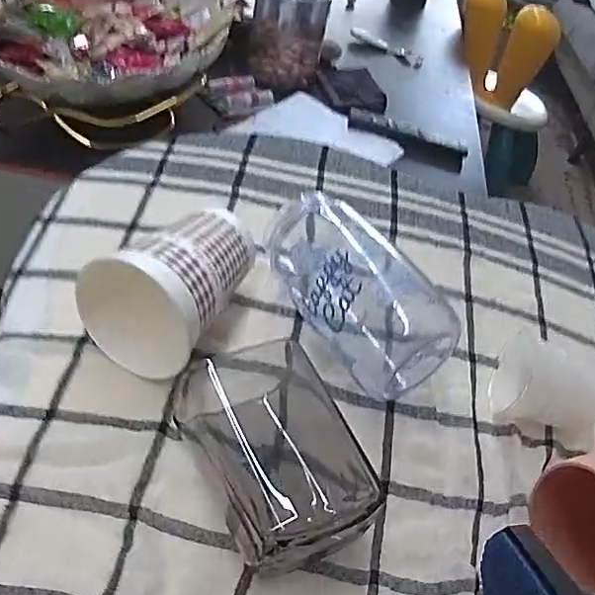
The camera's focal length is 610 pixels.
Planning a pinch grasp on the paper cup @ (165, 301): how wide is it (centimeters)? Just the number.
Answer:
6.1
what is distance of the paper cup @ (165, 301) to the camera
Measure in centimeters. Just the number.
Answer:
28.9
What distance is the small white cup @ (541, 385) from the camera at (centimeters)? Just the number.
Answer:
31.5
